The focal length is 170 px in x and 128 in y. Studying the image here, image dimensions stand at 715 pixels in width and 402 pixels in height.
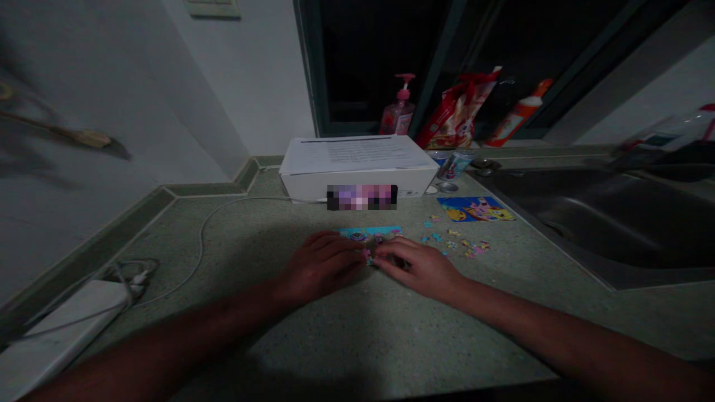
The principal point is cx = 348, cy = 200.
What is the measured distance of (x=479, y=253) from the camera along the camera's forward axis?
0.335m

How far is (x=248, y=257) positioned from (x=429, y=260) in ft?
1.034

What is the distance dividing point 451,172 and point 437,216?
202 millimetres

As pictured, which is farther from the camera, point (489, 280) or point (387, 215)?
point (387, 215)

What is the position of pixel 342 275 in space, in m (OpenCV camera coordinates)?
(-0.008, 0.137, 0.238)

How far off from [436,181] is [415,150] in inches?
6.39

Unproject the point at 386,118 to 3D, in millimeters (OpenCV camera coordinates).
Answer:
(116, -322, 519)

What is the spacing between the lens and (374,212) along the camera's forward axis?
422mm

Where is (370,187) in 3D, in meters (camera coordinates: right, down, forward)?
(0.056, -0.040, 0.427)

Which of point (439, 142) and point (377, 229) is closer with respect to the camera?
point (377, 229)

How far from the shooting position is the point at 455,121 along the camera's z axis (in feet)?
1.711

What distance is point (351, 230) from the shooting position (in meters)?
0.378

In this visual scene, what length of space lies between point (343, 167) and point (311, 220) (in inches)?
6.91

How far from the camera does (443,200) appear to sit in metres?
0.457

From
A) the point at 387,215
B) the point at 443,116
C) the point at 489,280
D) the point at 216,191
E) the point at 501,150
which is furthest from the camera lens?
the point at 501,150

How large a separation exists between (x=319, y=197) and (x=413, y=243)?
250 millimetres

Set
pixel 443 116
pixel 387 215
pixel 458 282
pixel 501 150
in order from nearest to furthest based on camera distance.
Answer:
pixel 458 282, pixel 387 215, pixel 443 116, pixel 501 150

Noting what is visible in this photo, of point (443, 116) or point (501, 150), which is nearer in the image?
point (443, 116)

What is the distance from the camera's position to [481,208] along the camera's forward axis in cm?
43.4

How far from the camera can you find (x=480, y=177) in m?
0.552

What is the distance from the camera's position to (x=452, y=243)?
1.151ft

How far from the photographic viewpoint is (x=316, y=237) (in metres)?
0.262

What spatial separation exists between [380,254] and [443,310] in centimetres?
13.7
